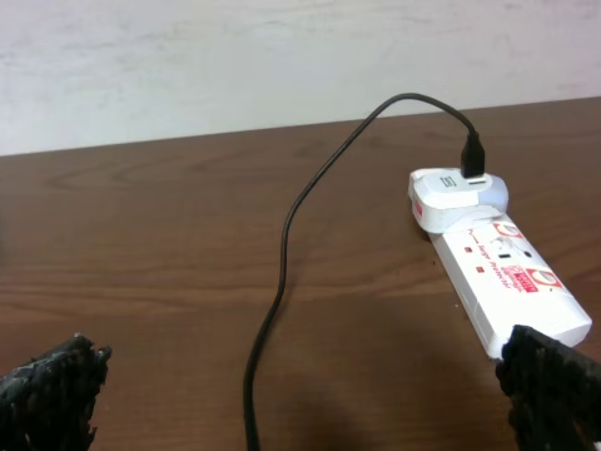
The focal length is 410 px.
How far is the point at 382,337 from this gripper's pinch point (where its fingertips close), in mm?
201

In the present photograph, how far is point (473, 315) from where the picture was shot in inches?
10.98

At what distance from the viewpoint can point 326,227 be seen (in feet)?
1.285

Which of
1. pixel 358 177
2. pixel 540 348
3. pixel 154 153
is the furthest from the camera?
pixel 154 153

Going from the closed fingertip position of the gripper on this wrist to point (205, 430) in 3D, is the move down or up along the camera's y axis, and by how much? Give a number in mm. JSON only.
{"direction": "down", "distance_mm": 87}

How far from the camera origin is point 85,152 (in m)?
0.593

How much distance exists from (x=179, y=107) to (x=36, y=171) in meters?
0.219

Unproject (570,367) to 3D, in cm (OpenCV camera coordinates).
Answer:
(4.8, 2.5, 7.3)

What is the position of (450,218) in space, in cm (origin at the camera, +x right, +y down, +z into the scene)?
(11.6, -0.5, 31.9)

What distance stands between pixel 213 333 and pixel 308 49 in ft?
1.319

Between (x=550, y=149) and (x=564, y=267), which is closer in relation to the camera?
(x=564, y=267)

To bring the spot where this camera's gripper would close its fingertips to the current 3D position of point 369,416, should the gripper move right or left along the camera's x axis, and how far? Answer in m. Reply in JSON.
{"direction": "right", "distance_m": 0.043}

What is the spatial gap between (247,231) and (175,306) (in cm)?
10.6

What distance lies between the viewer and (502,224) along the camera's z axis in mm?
326

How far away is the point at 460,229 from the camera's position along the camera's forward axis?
1.062 ft

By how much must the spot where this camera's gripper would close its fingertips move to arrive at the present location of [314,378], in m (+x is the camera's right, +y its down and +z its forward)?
(0.012, 0.064, 0.166)

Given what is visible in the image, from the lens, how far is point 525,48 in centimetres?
54.8

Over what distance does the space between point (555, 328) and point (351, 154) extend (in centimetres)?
31.6

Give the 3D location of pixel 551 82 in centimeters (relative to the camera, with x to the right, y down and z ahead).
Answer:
(35.3, -20.2, 57.5)

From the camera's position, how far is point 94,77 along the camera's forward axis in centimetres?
54.7

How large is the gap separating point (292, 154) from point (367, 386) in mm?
336

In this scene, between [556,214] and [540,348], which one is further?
[556,214]

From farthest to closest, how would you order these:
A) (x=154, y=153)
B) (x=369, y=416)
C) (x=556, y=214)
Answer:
(x=154, y=153), (x=556, y=214), (x=369, y=416)

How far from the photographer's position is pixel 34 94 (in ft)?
1.828

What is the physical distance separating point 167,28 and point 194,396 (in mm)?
458

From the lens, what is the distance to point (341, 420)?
0.237m

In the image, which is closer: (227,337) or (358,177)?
(227,337)
